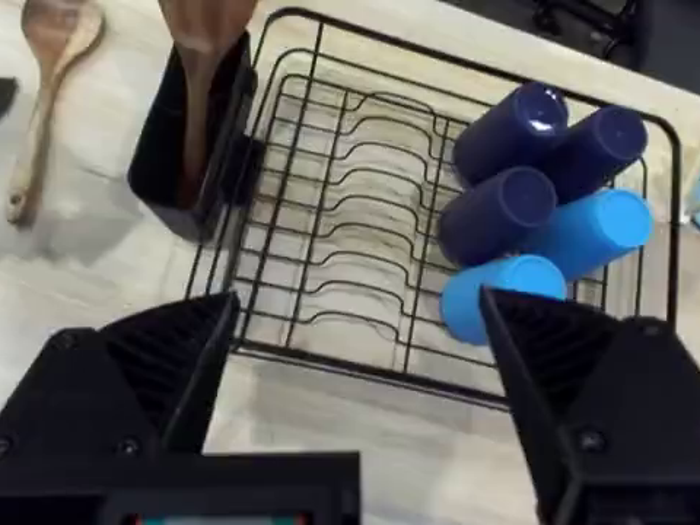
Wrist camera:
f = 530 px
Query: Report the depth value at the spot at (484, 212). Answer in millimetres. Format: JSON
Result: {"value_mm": 459}
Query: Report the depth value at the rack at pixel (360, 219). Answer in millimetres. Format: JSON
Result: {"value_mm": 544}
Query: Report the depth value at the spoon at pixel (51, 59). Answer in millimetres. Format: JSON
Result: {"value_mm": 508}
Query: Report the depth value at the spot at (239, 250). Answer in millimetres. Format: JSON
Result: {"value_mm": 511}
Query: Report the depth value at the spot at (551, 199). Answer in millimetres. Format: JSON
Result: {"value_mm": 449}
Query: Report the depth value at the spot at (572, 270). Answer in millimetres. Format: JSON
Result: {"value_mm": 517}
